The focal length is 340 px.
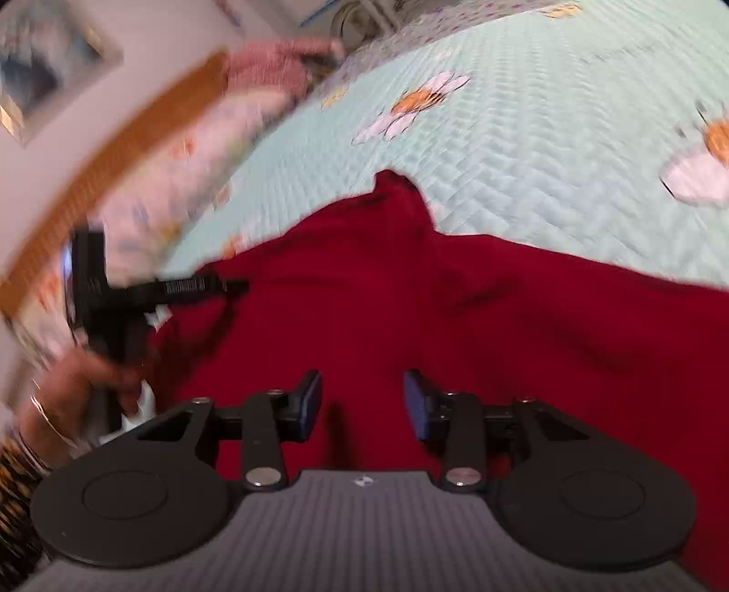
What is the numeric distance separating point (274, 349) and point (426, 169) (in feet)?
0.680

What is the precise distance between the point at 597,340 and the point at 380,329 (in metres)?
0.110

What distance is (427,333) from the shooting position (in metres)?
0.163

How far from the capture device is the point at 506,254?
0.163 m

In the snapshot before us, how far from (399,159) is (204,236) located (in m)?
0.536

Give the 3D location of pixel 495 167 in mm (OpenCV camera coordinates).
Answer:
(100, -105, 238)

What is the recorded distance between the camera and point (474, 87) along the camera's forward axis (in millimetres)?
351

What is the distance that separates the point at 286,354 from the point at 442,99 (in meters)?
0.372

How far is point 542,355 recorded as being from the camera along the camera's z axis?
12.3cm

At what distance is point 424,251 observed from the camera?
19.1 centimetres

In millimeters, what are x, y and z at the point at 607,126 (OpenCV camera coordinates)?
(185, -135, 188)

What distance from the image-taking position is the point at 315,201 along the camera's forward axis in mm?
403

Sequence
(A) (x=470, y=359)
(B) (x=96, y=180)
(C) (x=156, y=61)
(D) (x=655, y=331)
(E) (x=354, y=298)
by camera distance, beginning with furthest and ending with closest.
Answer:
1. (C) (x=156, y=61)
2. (B) (x=96, y=180)
3. (E) (x=354, y=298)
4. (A) (x=470, y=359)
5. (D) (x=655, y=331)

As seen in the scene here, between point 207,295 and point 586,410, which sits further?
point 207,295

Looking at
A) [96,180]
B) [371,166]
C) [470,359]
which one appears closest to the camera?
[470,359]

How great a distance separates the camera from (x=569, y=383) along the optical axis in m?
0.110

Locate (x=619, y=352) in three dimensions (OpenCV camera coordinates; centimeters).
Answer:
(9.4, 1.9, 10.0)

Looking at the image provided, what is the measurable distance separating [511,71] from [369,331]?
0.378 metres

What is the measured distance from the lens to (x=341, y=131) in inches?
20.83

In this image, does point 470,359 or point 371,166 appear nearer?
point 470,359

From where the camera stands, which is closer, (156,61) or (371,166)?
(371,166)

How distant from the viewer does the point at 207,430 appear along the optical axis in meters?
0.075

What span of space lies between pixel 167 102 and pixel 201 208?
95.1 cm
